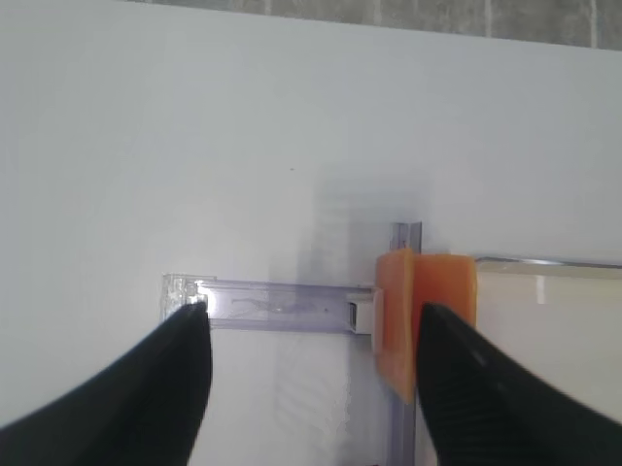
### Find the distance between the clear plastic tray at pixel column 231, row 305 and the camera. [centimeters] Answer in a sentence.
In camera coordinates, the clear plastic tray at pixel column 231, row 305 has a depth of 34.7 centimetres.

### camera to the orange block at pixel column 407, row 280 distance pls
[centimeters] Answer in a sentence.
The camera is separated from the orange block at pixel column 407, row 280 by 26.0 centimetres.

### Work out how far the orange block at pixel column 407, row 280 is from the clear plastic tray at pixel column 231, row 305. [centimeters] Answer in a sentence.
The direct distance between the orange block at pixel column 407, row 280 and the clear plastic tray at pixel column 231, row 305 works out to 14.4 centimetres.

